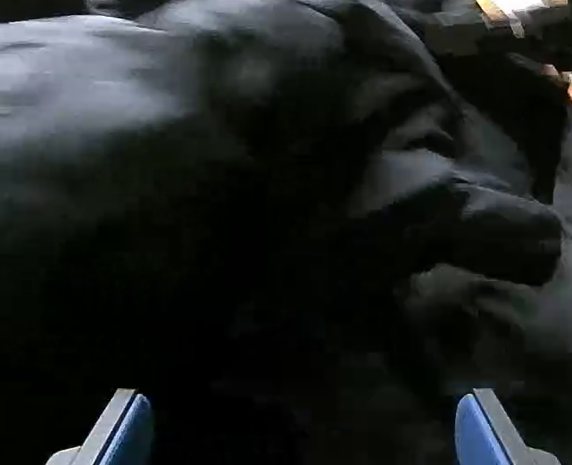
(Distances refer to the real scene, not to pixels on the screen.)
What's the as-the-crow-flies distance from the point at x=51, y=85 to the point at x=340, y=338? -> Close to 12.4 cm.
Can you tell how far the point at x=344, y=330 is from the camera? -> It's about 18.8 cm away.
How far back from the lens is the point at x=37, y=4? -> 33.8 cm, roughly.
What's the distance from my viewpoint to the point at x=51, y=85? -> It's roughly 13.3 cm from the lens.
